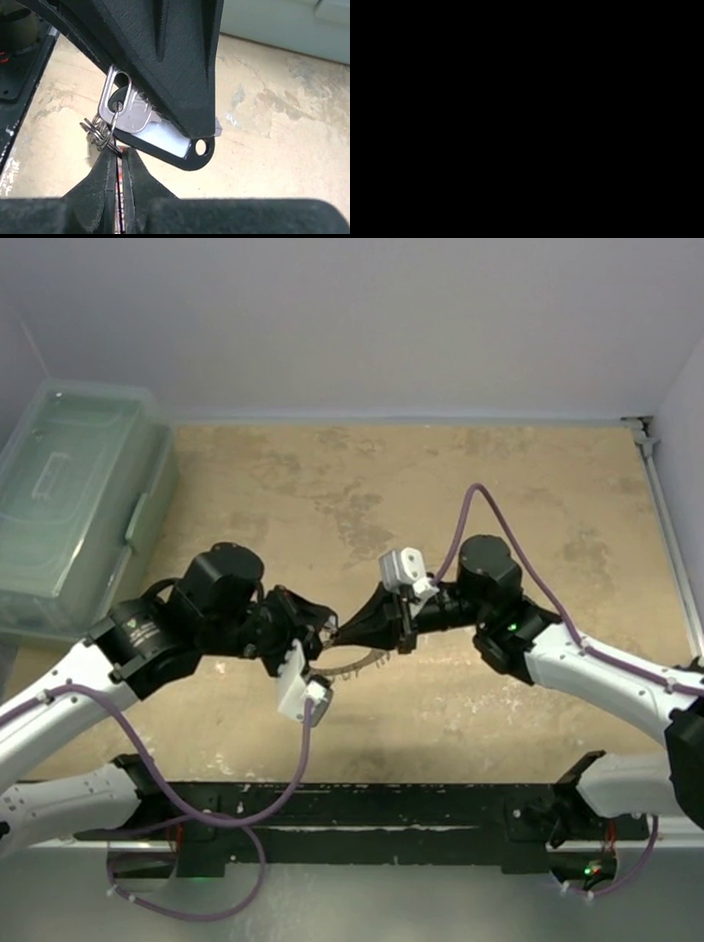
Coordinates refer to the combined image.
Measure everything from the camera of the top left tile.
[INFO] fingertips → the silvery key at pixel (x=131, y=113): 29 millimeters
